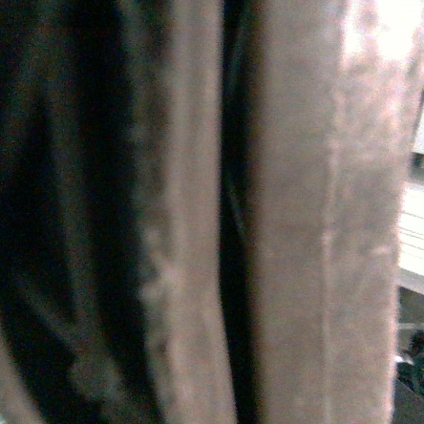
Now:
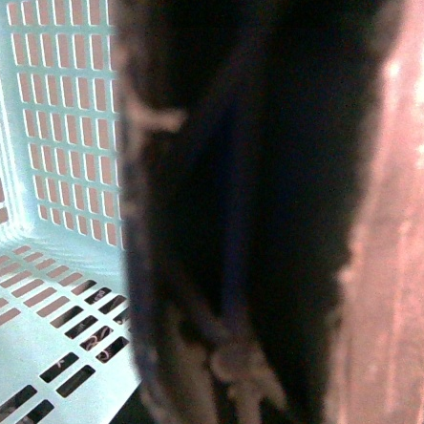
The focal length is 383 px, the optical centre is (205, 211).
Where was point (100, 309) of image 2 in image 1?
out of view
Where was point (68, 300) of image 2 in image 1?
out of view
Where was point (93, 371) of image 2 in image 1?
out of view
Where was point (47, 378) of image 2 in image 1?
out of view
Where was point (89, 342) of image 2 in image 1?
out of view
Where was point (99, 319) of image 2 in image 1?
out of view
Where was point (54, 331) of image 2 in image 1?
out of view
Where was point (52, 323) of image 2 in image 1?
out of view
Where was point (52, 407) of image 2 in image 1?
out of view
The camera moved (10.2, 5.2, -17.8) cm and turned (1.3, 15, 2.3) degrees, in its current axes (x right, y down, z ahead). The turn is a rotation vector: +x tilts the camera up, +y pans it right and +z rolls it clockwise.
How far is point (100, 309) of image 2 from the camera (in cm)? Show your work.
In image 1: out of view, so can't triangulate
Estimated depth: about 27.2 cm
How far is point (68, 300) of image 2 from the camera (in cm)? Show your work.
In image 1: out of view, so can't triangulate
Estimated depth: about 28.0 cm
